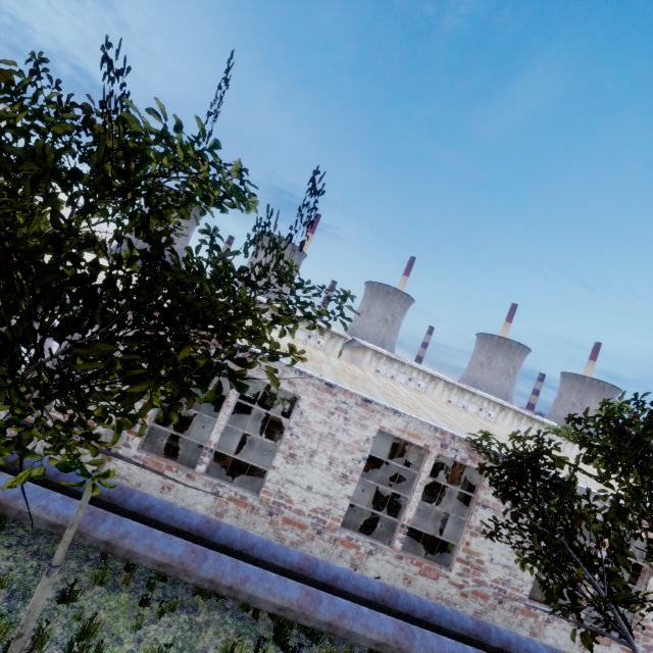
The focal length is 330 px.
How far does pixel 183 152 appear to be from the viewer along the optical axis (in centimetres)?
375

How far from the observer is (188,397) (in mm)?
2561

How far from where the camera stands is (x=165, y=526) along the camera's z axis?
23.0ft

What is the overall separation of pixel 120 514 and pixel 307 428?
15.7 feet

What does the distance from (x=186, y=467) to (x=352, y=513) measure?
747 centimetres

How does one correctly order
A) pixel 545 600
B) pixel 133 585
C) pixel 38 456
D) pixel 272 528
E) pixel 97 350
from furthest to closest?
pixel 545 600 > pixel 272 528 > pixel 133 585 > pixel 38 456 > pixel 97 350

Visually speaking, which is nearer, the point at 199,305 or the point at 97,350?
the point at 97,350

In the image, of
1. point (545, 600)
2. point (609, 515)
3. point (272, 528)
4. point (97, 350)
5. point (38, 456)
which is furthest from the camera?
point (545, 600)

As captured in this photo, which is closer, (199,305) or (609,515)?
(199,305)

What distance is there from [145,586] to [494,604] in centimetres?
990

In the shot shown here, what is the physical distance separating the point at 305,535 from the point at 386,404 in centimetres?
446

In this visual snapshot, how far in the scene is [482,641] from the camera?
24.6 feet

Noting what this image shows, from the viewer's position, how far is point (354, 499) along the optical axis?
15.0 meters

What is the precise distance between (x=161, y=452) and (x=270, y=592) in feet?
24.8

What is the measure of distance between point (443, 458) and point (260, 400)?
72.4 ft

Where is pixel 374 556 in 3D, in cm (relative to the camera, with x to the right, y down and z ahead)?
(144, 682, 967)

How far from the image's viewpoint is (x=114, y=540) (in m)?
5.97

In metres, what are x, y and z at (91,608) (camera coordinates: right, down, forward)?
(-4.15, 4.98, 5.76)

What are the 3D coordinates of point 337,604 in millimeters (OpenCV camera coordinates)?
(211, 5485, 6441)

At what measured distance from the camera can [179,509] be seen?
726 centimetres

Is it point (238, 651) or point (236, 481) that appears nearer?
point (238, 651)

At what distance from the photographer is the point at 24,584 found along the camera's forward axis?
5.70 metres

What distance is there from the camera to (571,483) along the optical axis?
5750 millimetres
